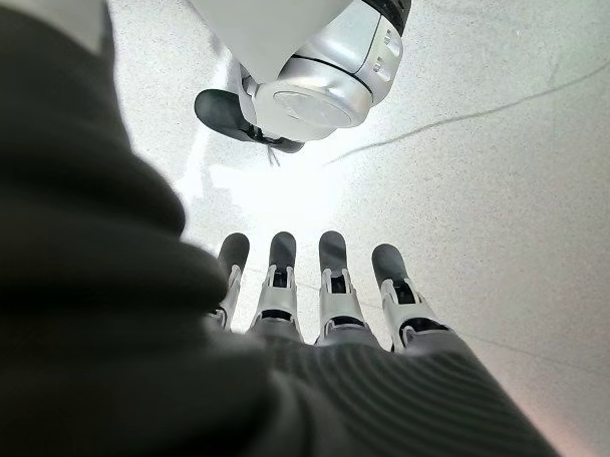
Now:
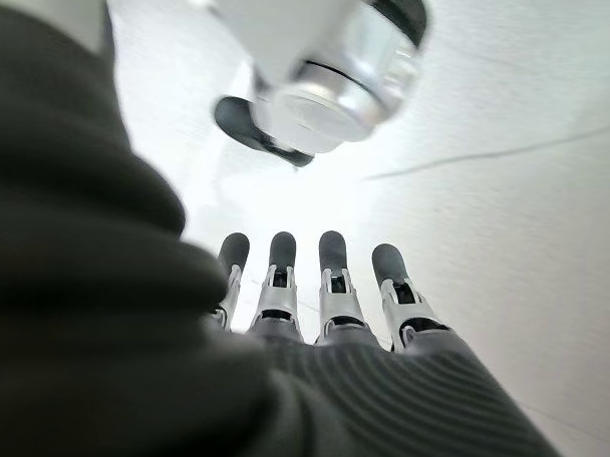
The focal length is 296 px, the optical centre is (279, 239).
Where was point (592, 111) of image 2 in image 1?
[570, 63]
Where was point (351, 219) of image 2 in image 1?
[340, 200]
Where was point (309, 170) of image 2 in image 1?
[298, 157]
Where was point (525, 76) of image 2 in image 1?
[502, 35]
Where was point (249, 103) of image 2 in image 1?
[232, 95]
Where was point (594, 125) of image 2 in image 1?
[572, 77]
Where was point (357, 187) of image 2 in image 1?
[347, 165]
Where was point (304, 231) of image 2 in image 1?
[300, 213]
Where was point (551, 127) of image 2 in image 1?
[531, 84]
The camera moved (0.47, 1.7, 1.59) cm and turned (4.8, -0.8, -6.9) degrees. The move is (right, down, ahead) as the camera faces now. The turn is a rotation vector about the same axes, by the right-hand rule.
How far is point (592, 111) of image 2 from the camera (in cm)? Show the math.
In image 1: (570, 63)
Lens distortion: too large to triangulate
Depth by eye ~ 41.9 cm
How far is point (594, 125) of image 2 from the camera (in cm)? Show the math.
In image 1: (572, 77)
Lens distortion: too large to triangulate
Depth by eye ~ 42.0 cm
